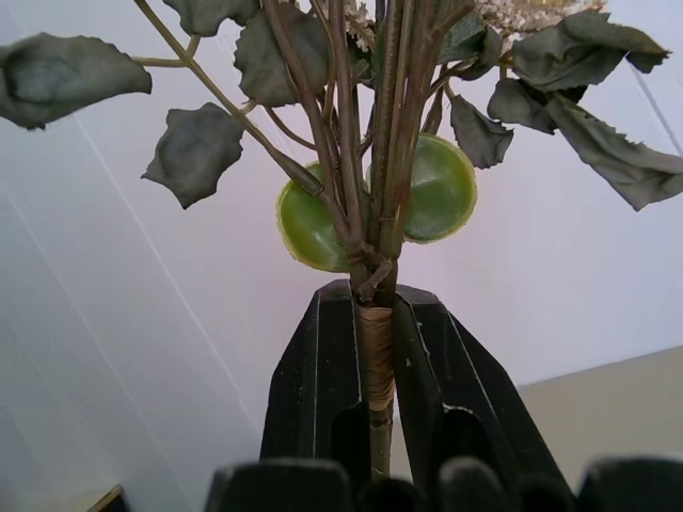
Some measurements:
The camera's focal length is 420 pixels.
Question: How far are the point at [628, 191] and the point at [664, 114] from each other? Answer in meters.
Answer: 0.427 meters.

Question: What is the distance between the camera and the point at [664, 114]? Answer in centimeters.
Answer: 41.7 centimeters.

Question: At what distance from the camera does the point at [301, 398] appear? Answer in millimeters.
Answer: 62 millimeters.

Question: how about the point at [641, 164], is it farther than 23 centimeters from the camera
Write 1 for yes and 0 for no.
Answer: 0

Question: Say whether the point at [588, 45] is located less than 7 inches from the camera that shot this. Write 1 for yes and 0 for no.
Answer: 1

